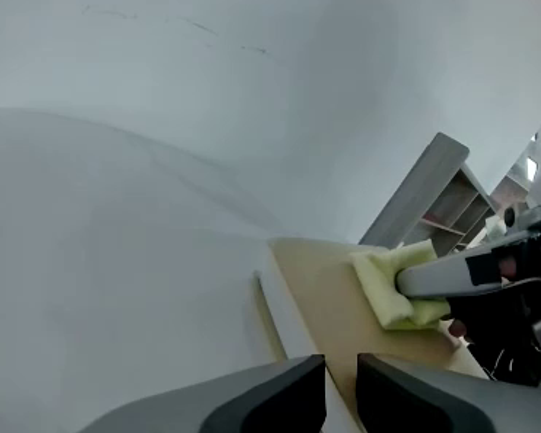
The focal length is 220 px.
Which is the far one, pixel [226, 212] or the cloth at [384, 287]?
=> pixel [226, 212]
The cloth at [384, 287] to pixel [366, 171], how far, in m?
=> 0.525 meters
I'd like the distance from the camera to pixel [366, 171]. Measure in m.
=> 0.590 meters
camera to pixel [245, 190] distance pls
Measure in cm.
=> 31.2 centimeters
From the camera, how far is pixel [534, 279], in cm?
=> 6.9 centimeters
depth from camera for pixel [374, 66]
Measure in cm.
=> 40.5 centimeters
